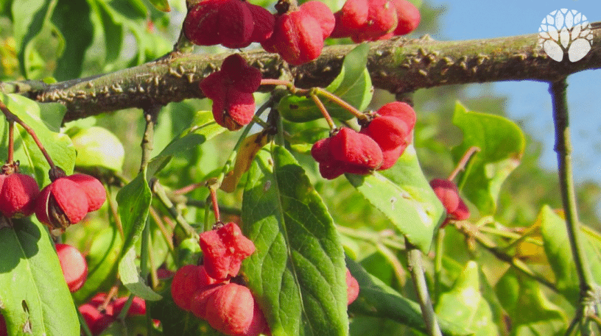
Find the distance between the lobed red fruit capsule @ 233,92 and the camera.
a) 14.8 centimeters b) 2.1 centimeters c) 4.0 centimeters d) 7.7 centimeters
a
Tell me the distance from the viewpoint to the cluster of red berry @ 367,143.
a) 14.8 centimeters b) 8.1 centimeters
a
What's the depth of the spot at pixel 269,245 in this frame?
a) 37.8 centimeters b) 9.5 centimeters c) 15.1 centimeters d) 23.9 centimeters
c
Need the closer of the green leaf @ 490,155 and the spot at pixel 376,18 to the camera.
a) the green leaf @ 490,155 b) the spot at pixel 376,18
b
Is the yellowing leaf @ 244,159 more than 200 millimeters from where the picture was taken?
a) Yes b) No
b
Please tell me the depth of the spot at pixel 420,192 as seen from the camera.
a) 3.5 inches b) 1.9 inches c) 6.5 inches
c
